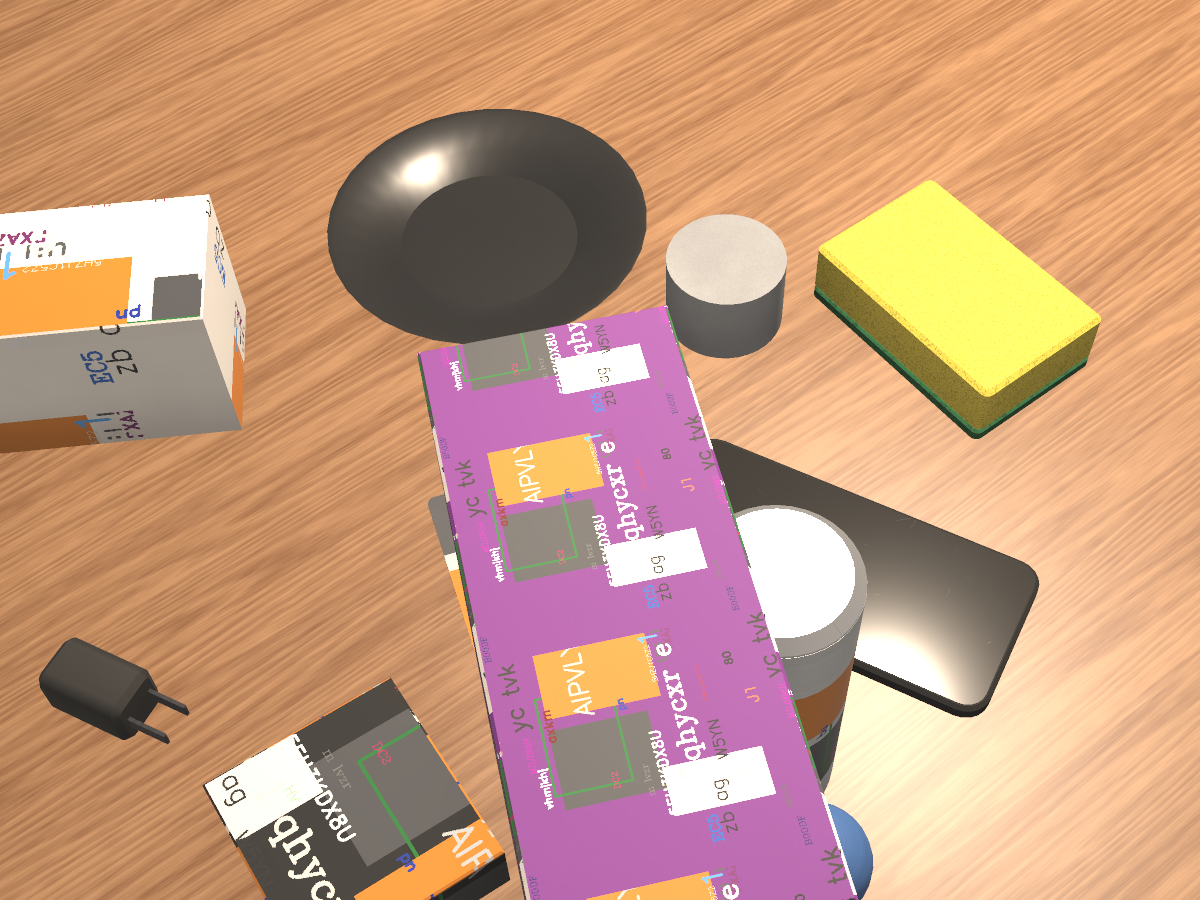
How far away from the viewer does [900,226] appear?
2.318ft

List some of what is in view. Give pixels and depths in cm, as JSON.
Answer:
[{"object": "sponge", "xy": [955, 308], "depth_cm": 67.9}, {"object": "cylinder", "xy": [725, 285], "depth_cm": 68.5}]

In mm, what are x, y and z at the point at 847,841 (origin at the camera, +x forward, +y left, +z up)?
(542, -82, -129)

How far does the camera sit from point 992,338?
669mm

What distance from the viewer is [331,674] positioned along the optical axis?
0.626 m

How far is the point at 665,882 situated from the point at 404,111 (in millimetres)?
548

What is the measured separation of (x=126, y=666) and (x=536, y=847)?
314 mm

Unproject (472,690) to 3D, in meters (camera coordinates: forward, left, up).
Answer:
(0.620, 0.048, -0.091)

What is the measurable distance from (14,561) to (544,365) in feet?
1.123

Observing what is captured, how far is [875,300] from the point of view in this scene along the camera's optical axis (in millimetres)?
685

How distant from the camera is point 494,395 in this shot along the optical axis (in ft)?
1.320

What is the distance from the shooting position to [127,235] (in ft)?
2.166

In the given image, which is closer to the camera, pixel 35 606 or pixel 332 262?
pixel 35 606

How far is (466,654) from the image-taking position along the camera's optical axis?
24.76 inches

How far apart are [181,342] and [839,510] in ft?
0.878

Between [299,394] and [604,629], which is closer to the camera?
[604,629]

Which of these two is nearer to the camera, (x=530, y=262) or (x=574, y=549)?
(x=574, y=549)

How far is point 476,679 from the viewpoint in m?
0.623
